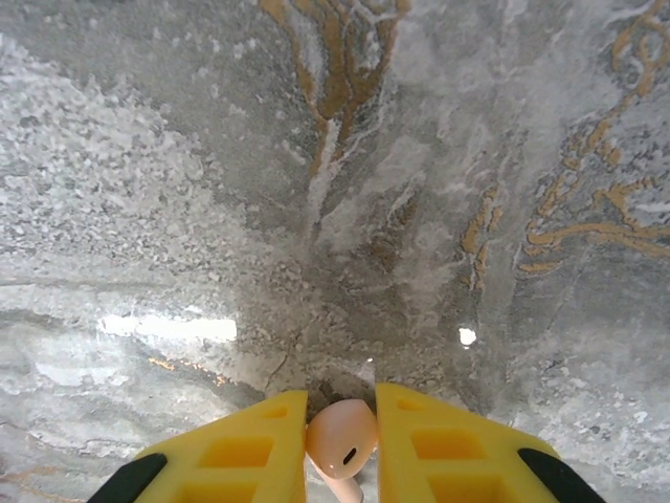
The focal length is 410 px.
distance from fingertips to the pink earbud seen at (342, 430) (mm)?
8mm.
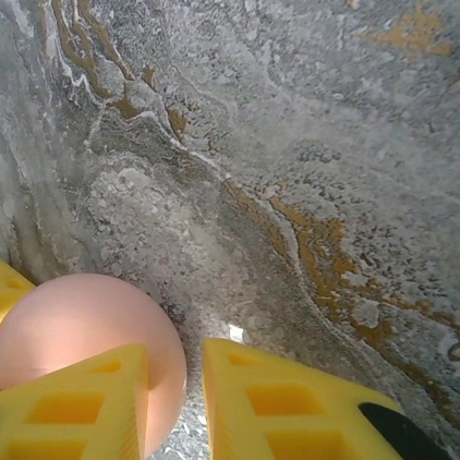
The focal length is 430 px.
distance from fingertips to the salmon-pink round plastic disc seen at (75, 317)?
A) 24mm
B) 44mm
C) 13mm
A
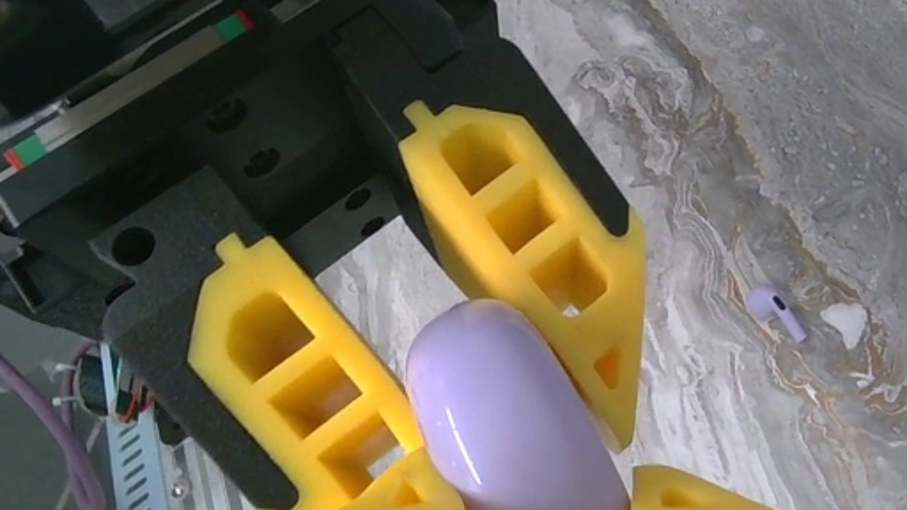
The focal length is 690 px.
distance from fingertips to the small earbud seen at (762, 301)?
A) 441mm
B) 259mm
B
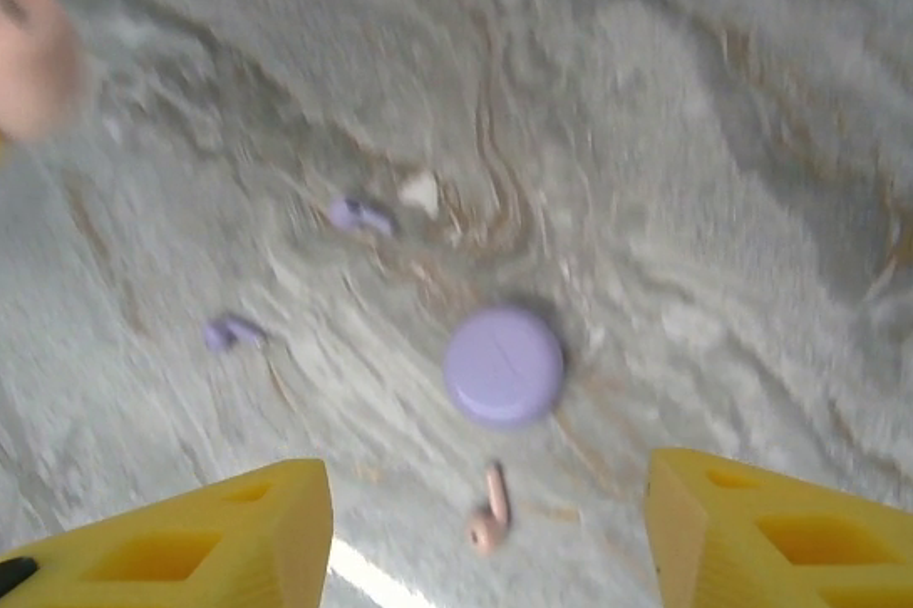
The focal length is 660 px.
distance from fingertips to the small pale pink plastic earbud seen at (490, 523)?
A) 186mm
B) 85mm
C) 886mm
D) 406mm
A
